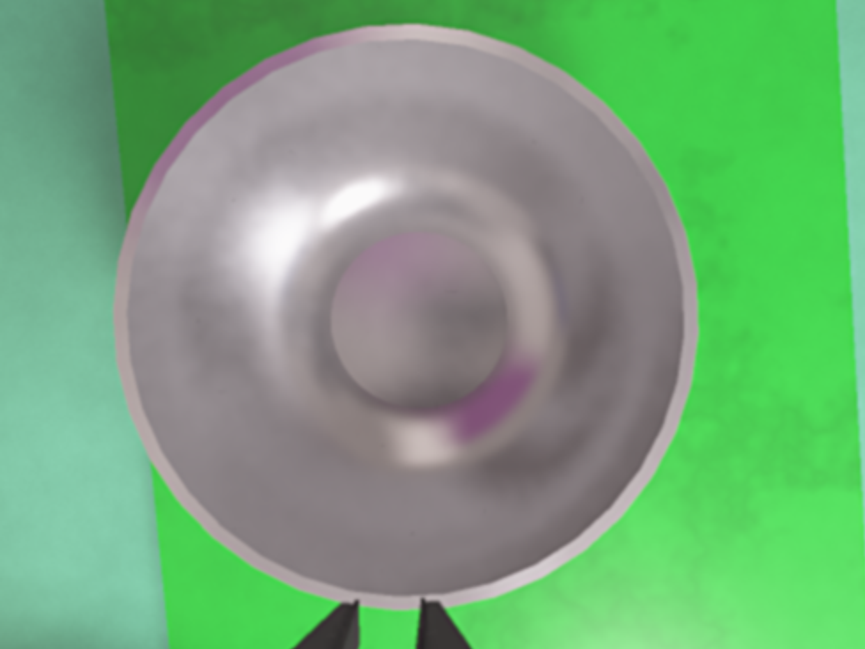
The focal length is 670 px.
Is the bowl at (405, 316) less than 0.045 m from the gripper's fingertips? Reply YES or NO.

NO.

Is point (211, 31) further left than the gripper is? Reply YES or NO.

YES.

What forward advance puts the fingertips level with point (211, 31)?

5.8 cm.

